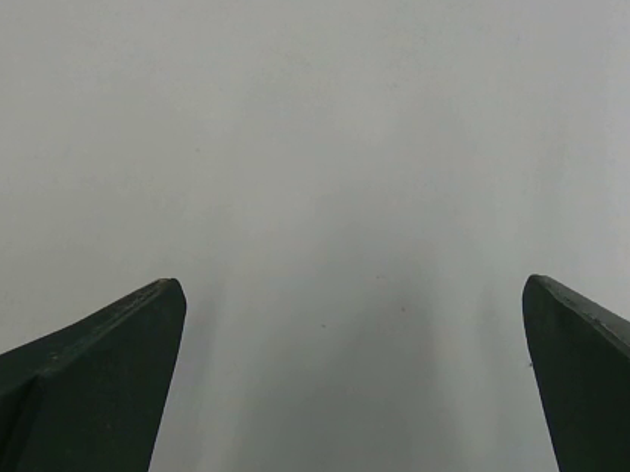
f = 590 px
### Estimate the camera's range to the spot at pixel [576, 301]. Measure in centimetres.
11.9 centimetres

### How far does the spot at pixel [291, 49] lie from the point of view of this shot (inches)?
9.7 inches

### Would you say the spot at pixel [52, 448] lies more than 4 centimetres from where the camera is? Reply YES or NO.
YES

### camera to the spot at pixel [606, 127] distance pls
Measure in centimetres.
22.3 centimetres

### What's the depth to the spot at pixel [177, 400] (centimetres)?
18.8 centimetres

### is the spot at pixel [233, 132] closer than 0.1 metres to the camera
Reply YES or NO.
NO

